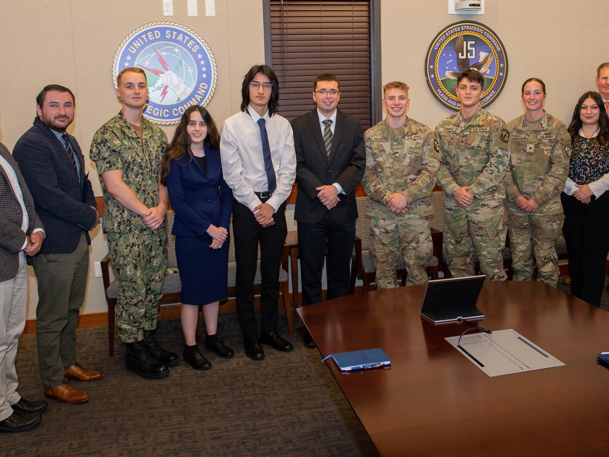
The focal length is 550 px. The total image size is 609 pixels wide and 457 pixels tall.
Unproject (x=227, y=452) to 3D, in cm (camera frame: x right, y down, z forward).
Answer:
(-35, 105, 261)

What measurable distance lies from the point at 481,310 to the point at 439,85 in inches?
114

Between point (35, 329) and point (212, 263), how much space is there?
4.36 feet

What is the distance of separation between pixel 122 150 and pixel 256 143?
77cm

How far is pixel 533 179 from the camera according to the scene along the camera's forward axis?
12.4 ft

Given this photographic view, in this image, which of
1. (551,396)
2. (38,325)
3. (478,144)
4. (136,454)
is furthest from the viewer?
(478,144)

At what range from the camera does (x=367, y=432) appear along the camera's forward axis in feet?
4.77

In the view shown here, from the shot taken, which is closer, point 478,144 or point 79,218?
point 79,218

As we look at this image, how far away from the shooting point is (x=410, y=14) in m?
4.55

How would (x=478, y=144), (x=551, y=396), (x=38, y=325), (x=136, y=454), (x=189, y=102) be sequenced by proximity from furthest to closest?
(x=189, y=102) > (x=478, y=144) > (x=38, y=325) > (x=136, y=454) > (x=551, y=396)

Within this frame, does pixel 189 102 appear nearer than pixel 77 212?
No

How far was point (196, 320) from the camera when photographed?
143 inches

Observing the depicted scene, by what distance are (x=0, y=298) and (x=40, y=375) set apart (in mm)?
848

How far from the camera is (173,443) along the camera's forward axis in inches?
107

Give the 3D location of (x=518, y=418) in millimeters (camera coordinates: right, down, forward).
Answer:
(576, 511, 1452)

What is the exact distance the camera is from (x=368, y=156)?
12.2 feet

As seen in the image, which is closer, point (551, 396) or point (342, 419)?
point (551, 396)

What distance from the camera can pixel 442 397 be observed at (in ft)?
5.18

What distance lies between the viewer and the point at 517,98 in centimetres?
481

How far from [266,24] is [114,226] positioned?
2138mm

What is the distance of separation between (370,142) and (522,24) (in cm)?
216

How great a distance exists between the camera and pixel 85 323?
449 cm

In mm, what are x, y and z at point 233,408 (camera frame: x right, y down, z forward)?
(-379, 970, 3016)
